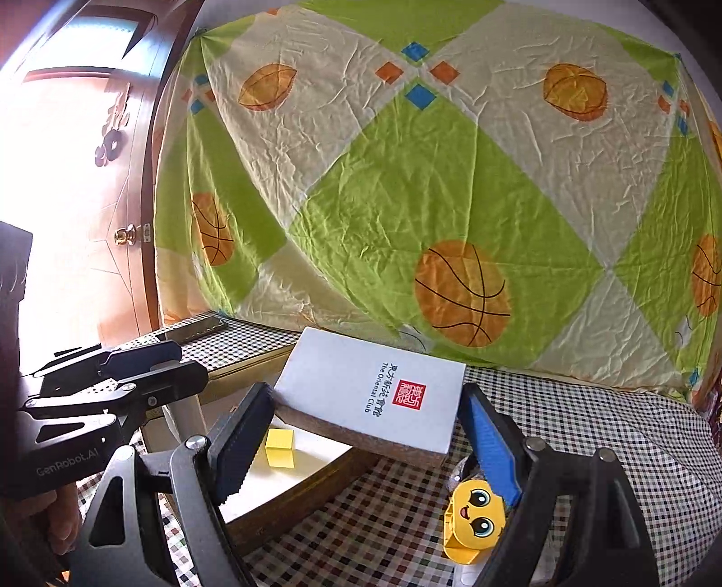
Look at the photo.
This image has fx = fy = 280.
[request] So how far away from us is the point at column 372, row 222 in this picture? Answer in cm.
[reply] About 41.0 centimetres from the camera.
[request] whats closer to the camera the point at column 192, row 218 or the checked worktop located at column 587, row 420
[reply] The checked worktop located at column 587, row 420 sits closer.
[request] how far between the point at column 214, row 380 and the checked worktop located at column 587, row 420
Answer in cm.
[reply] Somewhere around 51.7 centimetres.
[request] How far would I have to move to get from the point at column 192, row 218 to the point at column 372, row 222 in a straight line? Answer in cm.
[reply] Around 43.5 centimetres, point to point.
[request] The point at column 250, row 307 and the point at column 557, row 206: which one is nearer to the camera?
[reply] The point at column 557, row 206 is nearer.
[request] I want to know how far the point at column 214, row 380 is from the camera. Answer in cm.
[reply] Looks like 30.0 centimetres.
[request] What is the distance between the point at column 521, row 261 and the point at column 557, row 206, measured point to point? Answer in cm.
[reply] Just about 10.4 centimetres.
